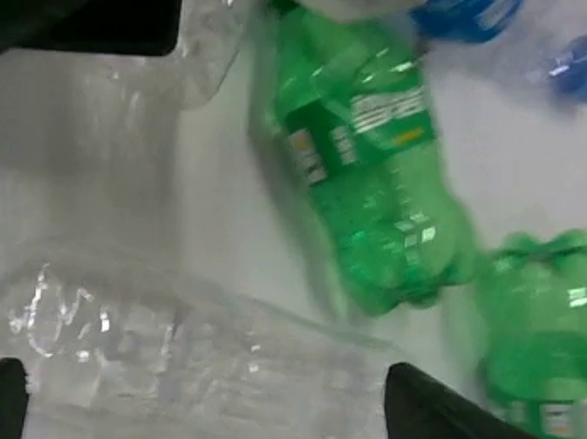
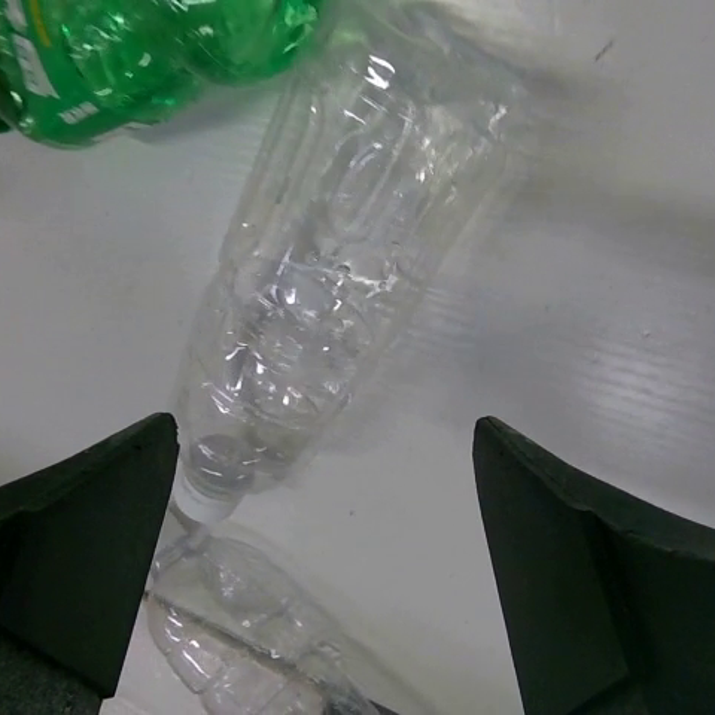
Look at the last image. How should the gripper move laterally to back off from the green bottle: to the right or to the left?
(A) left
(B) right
(B)
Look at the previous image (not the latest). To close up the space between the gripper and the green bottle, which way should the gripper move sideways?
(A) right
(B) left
(A)
